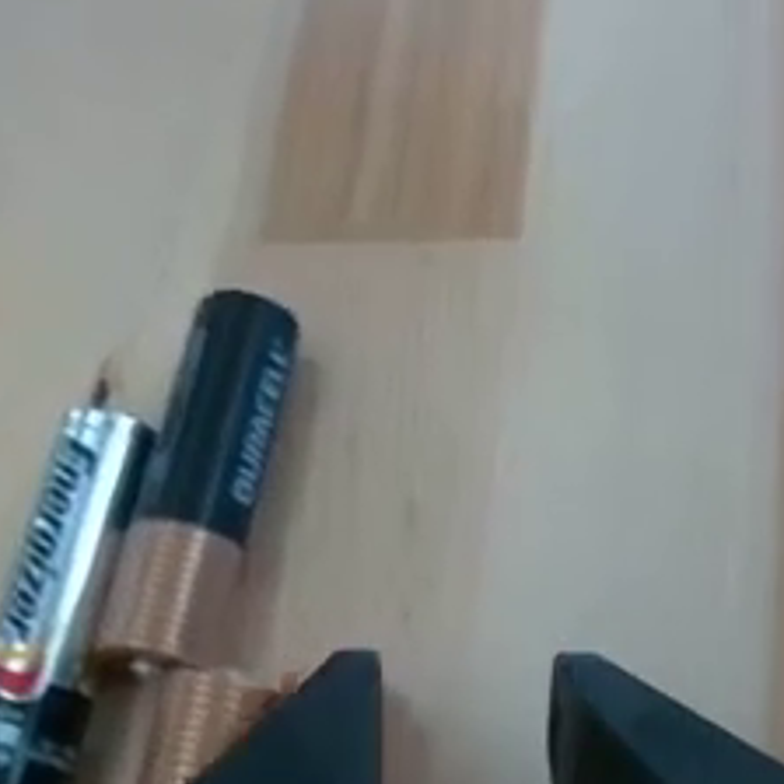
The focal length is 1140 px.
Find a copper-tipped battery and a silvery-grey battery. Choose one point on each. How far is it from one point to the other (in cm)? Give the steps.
Copper-tipped battery: at (162, 628), depth ≈ 12.8 cm
Silvery-grey battery: at (22, 726), depth ≈ 12.8 cm
Gap across the image ≈ 1.9 cm
Depth gap = 12.8 - 12.8 = 0.0 cm
Total distance = √(gap across the image² + depth gap²) = √(1.9² + 0.0²) = 1.9 cm
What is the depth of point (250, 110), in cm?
17.3
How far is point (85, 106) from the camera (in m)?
0.182
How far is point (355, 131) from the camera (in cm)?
16.6
